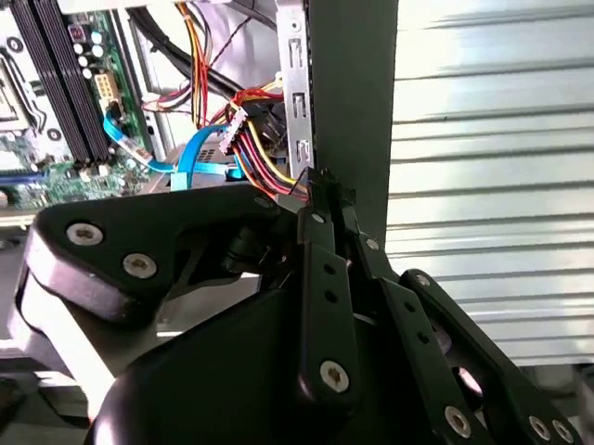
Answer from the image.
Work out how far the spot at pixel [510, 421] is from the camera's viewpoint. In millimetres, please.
about 80 mm
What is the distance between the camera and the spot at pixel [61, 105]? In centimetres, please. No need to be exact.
about 32 cm
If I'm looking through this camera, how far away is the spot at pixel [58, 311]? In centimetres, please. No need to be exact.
about 7 cm
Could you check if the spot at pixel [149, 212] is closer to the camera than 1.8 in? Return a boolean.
false
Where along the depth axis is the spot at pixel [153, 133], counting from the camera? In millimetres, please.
about 345 mm
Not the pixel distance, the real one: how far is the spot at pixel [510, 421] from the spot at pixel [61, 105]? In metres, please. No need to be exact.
about 0.38 m
